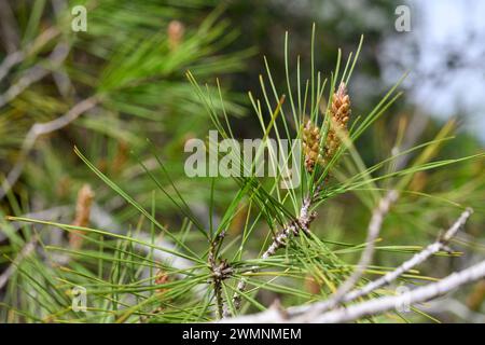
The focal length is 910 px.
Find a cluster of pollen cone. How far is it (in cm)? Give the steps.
Position in the image: (331, 134)
Opposite edges: (307, 170), (346, 87)
Span in the image = sqrt((346 - 307)^2 + (170 - 87)^2) = 92 px
Real span ≈ 3.9 cm
Depth = focal length * real span / span in the image = 910 * 3.9 / 92 = 38.6 cm
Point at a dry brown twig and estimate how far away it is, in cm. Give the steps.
Position in the image: (376, 284)
Opposite edges: (223, 320), (484, 262)
Span in the image = sqrt((484 - 223)^2 + (320 - 262)^2) = 267 px
Real span ≈ 8.9 cm
Depth = focal length * real span / span in the image = 910 * 8.9 / 267 = 30.3 cm
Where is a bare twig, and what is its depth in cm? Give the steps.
Position in the image: (397, 271)
Opposite edges: (295, 312), (472, 210)
Span in the image = sqrt((472 - 295)^2 + (312 - 210)^2) = 204 px
Real span ≈ 7.3 cm
Depth = focal length * real span / span in the image = 910 * 7.3 / 204 = 32.6 cm
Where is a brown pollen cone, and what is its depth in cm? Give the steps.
Position in the image: (336, 121)
Opposite edges: (327, 163), (344, 83)
Span in the image = sqrt((344 - 327)^2 + (163 - 83)^2) = 82 px
Real span ≈ 3.4 cm
Depth = focal length * real span / span in the image = 910 * 3.4 / 82 = 37.7 cm
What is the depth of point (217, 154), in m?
0.392
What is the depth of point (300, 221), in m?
0.395
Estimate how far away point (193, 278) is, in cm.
39.0
